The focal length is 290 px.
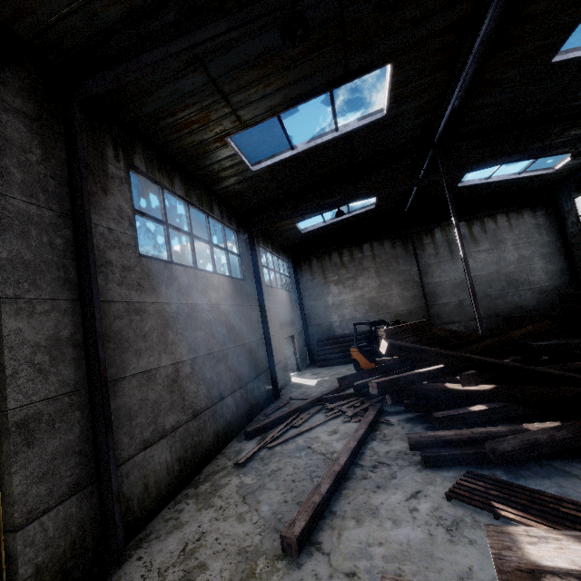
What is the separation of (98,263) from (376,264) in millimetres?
16767

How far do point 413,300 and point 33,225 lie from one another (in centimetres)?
1839

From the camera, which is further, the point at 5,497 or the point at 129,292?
the point at 129,292

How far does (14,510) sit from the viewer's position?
327 centimetres

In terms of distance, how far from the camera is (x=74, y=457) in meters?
4.00

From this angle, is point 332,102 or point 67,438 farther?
point 332,102

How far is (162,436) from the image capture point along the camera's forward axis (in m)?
5.61

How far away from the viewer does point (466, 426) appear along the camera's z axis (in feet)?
21.4

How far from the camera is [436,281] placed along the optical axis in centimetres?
1816

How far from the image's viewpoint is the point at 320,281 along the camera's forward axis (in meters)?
19.9

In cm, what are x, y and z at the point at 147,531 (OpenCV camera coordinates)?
(-234, 395, 476)

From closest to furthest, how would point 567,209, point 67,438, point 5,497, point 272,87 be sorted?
point 5,497 → point 67,438 → point 272,87 → point 567,209

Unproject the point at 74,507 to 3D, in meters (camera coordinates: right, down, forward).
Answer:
(-2.88, 2.89, 3.88)

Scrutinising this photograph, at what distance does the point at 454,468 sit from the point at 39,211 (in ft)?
25.4

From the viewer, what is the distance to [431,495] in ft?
14.6

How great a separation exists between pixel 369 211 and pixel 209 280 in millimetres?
11795

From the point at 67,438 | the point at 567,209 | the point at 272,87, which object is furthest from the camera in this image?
the point at 567,209

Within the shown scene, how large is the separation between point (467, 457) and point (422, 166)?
467 inches

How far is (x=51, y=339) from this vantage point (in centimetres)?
400

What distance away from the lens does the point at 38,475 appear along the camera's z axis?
3555 millimetres

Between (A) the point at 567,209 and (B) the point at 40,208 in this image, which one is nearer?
(B) the point at 40,208

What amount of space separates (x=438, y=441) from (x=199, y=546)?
4.27 m

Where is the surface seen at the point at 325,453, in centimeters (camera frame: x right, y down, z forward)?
(77, 358, 639)
